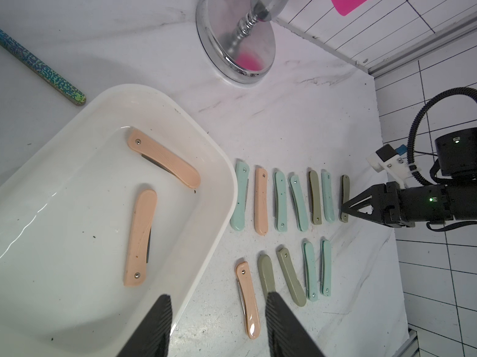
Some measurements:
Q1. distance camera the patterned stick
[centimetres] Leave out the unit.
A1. 21.4

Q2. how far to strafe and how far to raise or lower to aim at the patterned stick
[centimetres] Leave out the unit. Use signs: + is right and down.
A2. (-14.2, -7.0)

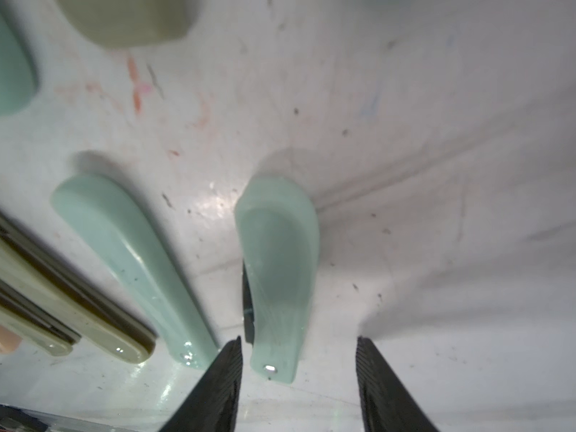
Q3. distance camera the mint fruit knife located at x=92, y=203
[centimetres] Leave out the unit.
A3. 7.0

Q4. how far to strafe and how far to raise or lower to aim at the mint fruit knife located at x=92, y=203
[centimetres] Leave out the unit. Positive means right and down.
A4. (-6.0, -6.0)

